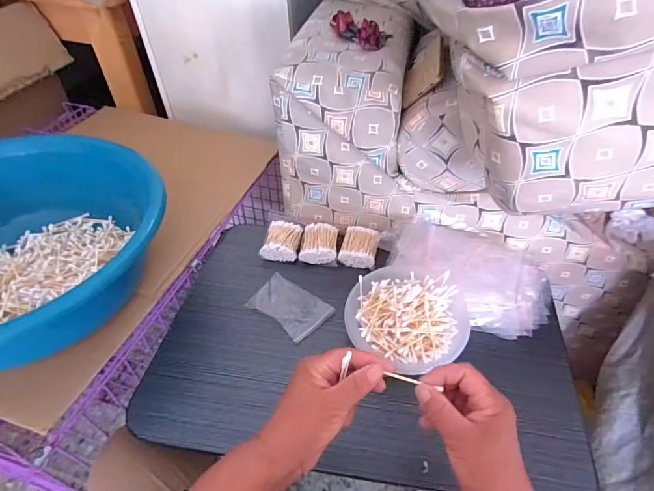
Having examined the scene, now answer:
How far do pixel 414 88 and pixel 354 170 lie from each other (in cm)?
15.0

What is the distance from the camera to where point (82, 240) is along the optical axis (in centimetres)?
66.8

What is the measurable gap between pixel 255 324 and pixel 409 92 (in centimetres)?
41.3

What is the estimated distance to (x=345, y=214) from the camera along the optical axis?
703mm

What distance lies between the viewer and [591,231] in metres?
0.646

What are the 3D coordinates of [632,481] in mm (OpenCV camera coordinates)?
(487, 376, 588)

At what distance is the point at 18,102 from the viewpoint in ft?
2.898

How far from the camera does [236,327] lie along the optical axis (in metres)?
0.588

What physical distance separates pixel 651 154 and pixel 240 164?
0.774 meters

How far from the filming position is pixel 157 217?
54.6 centimetres

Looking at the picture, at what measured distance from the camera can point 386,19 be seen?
676 mm

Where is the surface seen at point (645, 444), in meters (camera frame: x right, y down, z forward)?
(0.502, 0.313, 0.579)

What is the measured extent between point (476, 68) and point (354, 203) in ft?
1.073

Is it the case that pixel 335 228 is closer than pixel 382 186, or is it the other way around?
pixel 382 186

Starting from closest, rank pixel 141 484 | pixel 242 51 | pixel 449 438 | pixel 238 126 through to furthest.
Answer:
pixel 449 438, pixel 141 484, pixel 242 51, pixel 238 126

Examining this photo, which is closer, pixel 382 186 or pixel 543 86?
pixel 543 86

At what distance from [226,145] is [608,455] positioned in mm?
979

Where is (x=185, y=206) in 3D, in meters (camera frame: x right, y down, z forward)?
(-0.255, -0.071, 0.738)

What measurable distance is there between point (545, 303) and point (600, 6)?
0.452 m

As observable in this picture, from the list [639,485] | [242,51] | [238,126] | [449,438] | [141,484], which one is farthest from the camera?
[238,126]

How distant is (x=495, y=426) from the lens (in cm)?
32.0

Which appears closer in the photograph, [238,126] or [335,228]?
[335,228]

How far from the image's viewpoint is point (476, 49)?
1.163 feet
